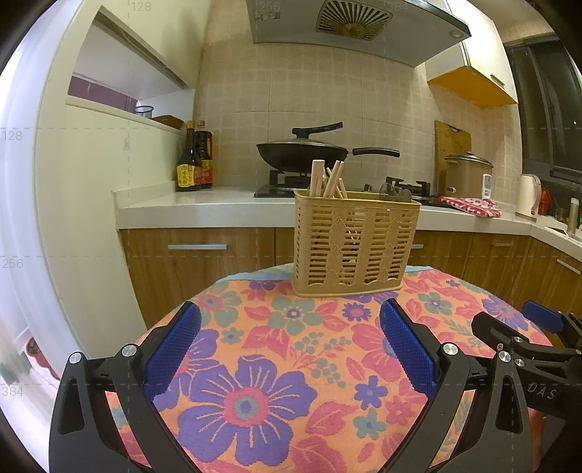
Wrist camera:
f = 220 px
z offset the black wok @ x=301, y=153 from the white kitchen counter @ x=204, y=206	0.184 metres
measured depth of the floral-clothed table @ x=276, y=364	0.199 metres
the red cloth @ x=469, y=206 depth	0.521 metres
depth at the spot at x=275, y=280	0.361 metres
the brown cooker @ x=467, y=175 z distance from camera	0.758 metres
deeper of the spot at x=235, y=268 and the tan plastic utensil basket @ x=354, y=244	the spot at x=235, y=268
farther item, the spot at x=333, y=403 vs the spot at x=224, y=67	the spot at x=224, y=67
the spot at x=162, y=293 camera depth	0.507 metres
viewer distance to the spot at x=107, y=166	0.369 metres
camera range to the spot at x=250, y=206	0.441 metres
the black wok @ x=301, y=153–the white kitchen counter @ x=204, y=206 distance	0.335 metres
